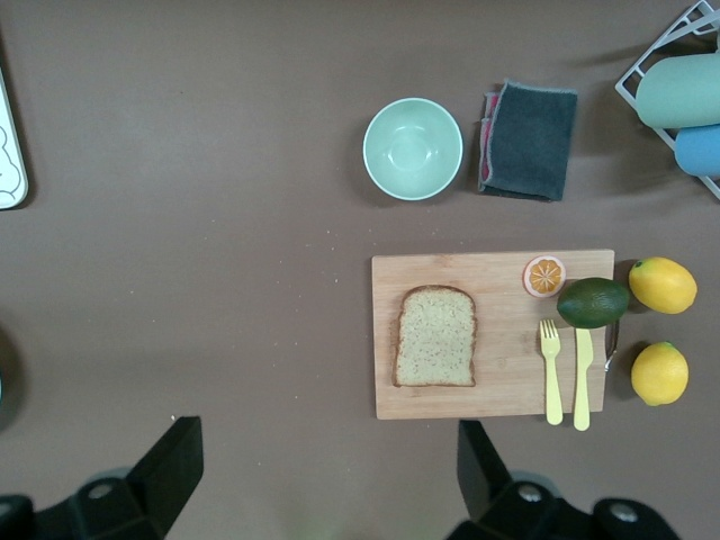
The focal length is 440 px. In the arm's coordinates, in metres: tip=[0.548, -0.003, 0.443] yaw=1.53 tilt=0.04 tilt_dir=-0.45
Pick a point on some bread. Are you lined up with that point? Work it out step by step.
Bread: pixel (439, 321)
Where the gripper would land: (357, 265)
Gap right in the image ~ 0.109 m
Gap up in the image ~ -0.071 m
Image right, in the arm's axes = (cos(yaw), sin(yaw)) = (cos(1.53), sin(1.53)) = (0.041, 0.999)
Image up, in the arm's axes = (-sin(yaw), cos(yaw)) = (-0.999, 0.041)
Move = gap right * image right + gap up * image up = 0.109 * (0.041, 0.999) + (-0.071) * (-0.999, 0.041) = (0.075, 0.106) m
Target = tip + move = (0.548, -0.003) + (0.075, 0.106) = (0.623, 0.103) m
Length of the move = sqrt(0.075**2 + 0.106**2) = 0.130 m
Lined up (within 0.02 m)? 0.130 >= 0.02, so no
